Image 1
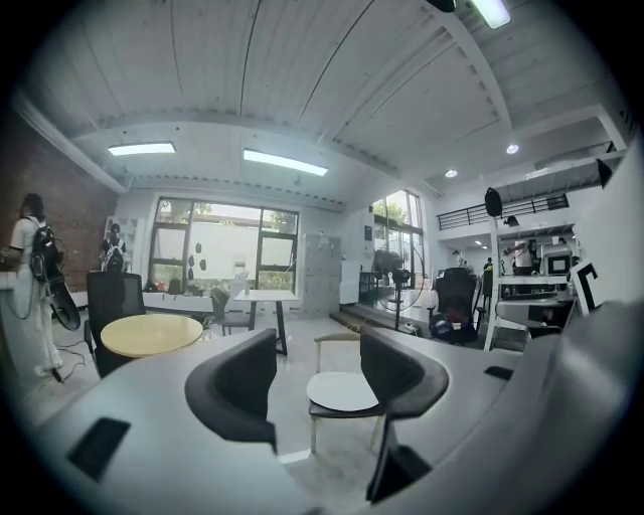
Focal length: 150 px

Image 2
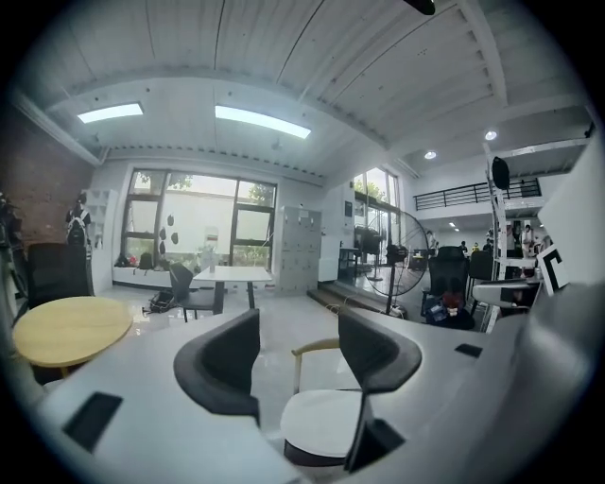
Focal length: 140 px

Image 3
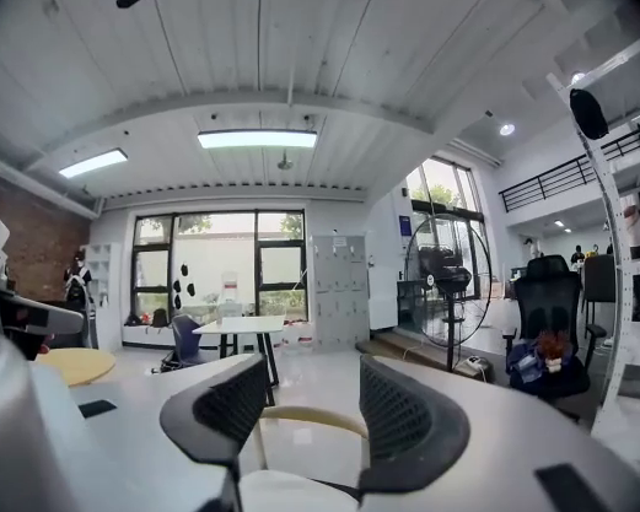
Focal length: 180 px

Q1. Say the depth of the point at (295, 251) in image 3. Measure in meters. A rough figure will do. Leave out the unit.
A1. 3.7

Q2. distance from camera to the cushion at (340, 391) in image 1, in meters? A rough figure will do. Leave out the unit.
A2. 0.7

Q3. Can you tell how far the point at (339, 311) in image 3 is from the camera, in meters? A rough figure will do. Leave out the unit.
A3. 2.9

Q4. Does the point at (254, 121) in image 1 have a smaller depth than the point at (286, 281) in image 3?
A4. yes

